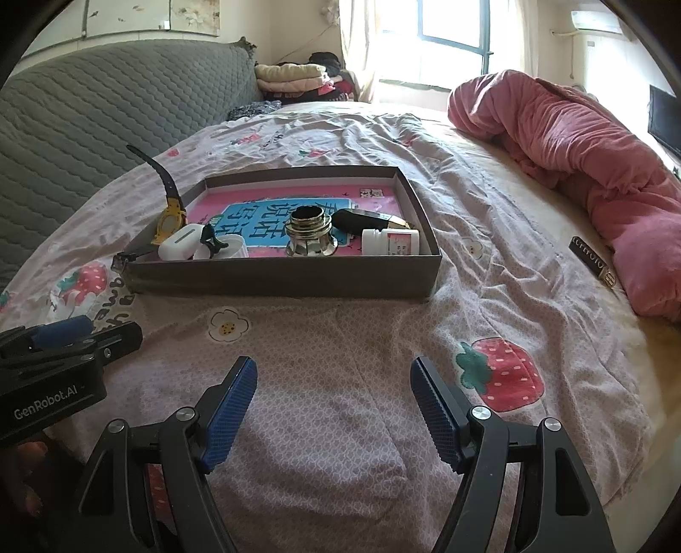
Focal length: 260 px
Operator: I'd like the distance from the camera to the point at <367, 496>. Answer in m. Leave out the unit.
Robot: 0.10
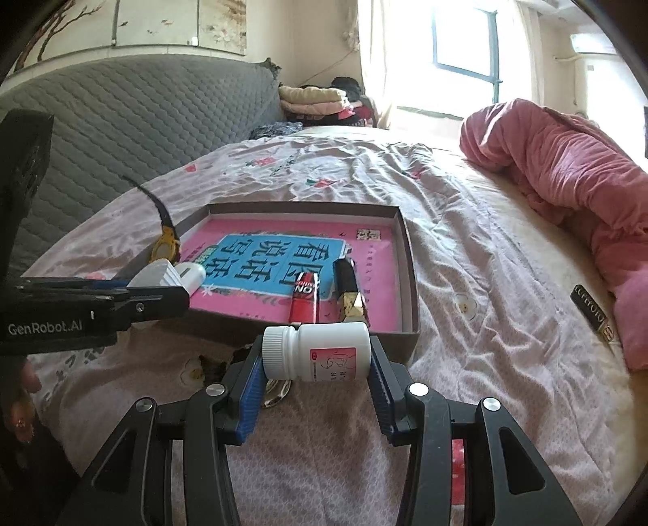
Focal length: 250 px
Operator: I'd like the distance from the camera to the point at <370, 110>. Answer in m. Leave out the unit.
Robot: 2.06
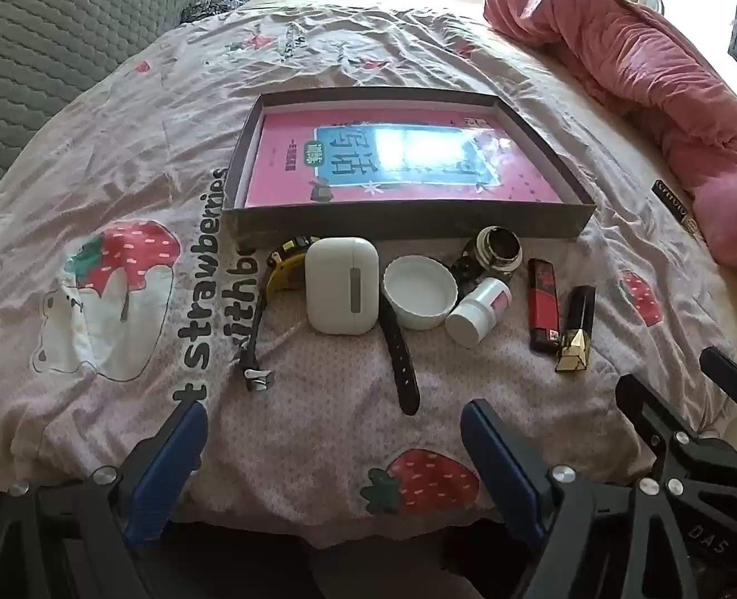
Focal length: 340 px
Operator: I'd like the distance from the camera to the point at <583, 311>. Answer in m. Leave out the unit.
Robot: 0.22
